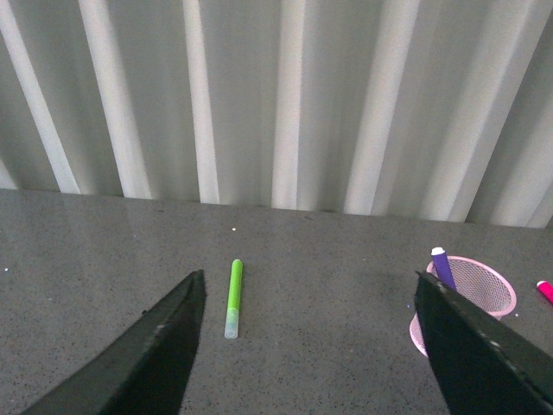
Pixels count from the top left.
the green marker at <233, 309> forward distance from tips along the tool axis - 0.245 m
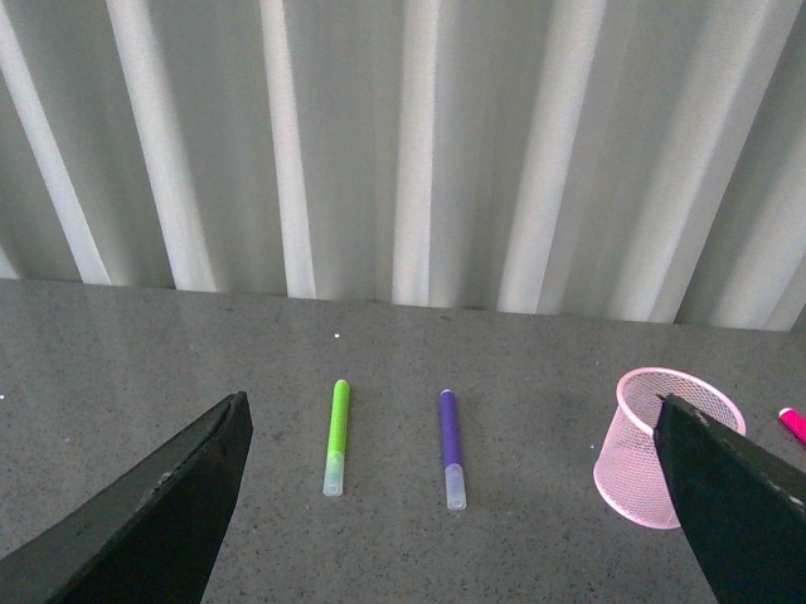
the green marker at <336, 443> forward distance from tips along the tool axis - 0.253 m
